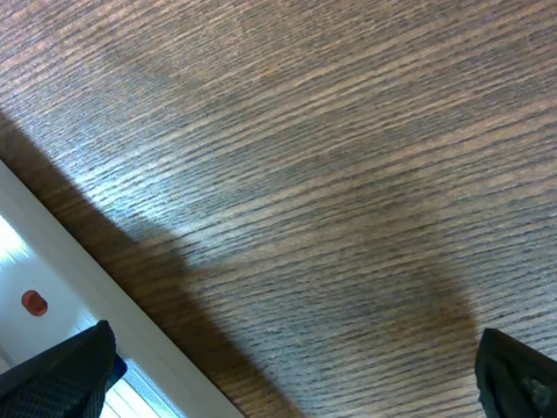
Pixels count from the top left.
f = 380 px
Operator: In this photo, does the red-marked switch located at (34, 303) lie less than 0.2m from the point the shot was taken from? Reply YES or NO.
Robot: YES
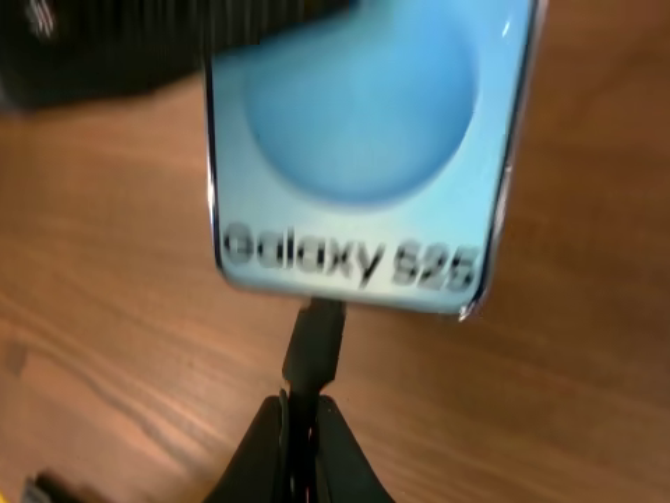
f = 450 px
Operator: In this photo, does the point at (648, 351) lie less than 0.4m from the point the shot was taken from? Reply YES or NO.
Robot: YES
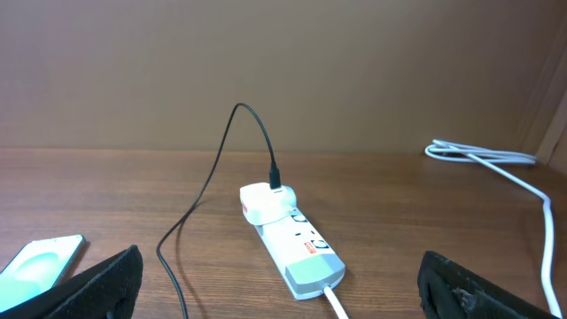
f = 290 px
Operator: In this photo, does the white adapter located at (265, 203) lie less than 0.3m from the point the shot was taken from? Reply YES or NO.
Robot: NO
